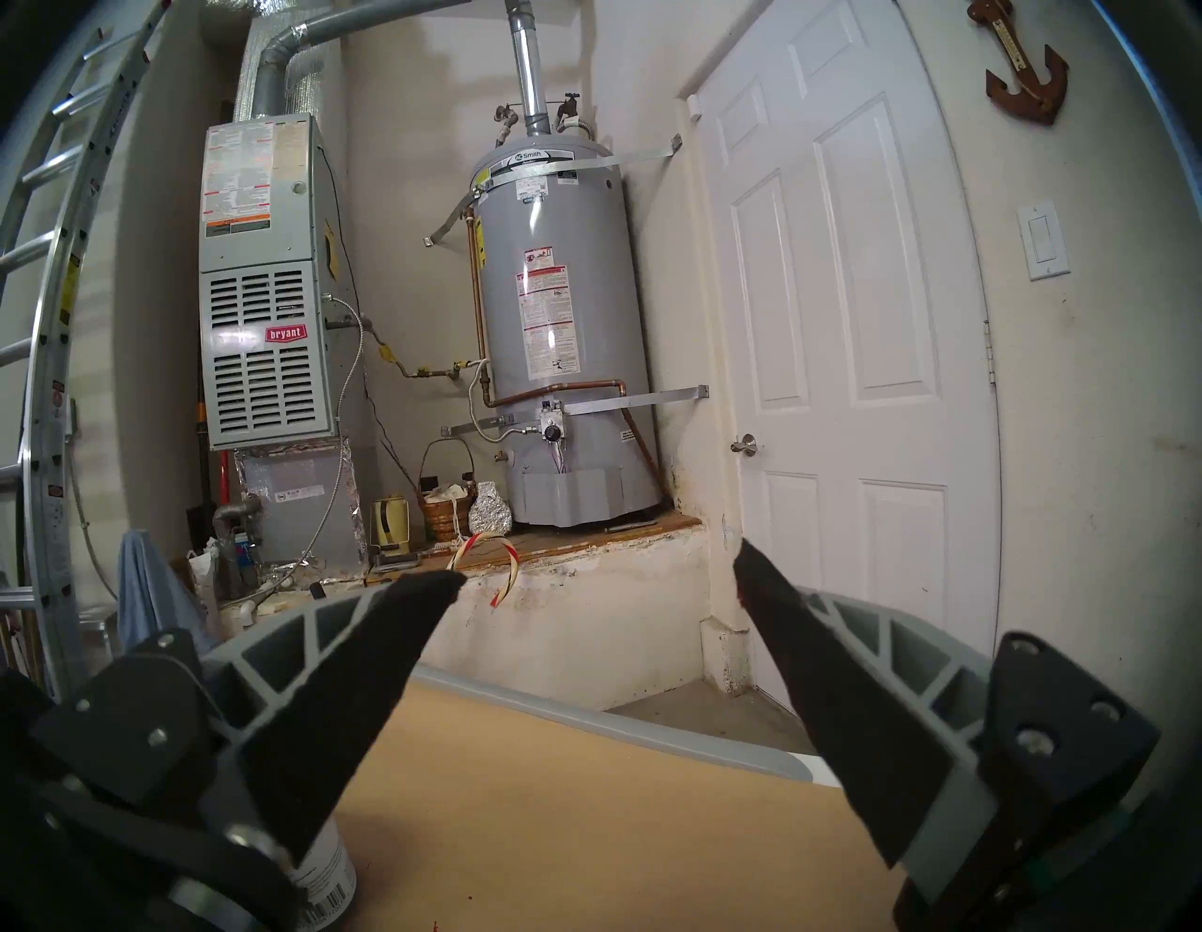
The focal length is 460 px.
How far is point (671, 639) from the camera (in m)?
1.60
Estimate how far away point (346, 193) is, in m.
1.84
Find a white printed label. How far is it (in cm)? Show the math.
Location: (544, 292)
Opposite edges: (541, 268), (554, 376)
Size in pixels = √((554 - 541)² + (376 - 268)²) = 109 px
Physical size ≈ 38.3 cm
Distance from the camera = focal length · physical size / size in pixels = 460 · 38.3 / 109 = 161.6 cm
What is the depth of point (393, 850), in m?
0.21
